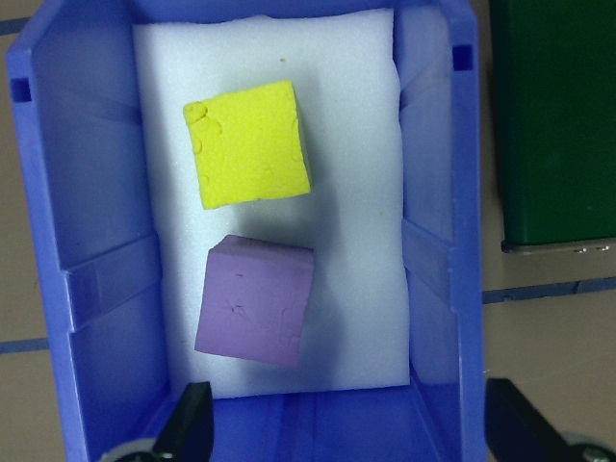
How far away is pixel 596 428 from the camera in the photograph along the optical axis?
1.115 feet

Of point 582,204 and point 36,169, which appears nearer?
point 36,169

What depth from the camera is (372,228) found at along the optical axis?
0.955ft

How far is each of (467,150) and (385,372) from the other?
0.573 ft

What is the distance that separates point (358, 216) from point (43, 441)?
31.2 centimetres

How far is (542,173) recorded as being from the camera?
0.257 meters

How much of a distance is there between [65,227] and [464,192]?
0.601 ft

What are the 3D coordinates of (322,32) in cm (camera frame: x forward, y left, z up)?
(27.5, -0.7, 12.3)

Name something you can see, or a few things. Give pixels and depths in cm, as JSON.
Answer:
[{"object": "purple block", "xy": [255, 298], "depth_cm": 24.5}, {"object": "yellow block", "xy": [249, 144], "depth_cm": 22.9}, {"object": "blue bin", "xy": [95, 242], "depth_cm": 23.0}]

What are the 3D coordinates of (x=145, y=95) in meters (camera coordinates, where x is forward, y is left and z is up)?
(0.282, 0.105, 0.086)

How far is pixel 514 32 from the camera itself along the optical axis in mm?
251

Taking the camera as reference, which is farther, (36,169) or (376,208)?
(376,208)

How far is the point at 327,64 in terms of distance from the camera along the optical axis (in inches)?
10.90

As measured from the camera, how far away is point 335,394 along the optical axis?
0.317 m

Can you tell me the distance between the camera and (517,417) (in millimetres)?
117

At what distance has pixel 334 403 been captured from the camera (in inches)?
12.14

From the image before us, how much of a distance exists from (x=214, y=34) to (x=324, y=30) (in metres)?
0.069

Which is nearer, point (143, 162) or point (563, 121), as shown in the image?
point (563, 121)
